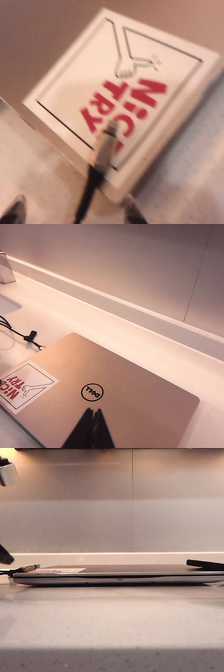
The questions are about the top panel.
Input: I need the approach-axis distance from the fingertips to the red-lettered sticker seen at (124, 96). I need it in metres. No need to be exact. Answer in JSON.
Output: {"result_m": 0.07}
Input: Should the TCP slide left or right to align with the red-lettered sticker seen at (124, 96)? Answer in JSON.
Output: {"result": "right"}
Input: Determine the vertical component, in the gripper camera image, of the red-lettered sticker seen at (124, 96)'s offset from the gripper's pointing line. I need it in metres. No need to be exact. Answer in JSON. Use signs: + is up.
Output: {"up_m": 0.01}
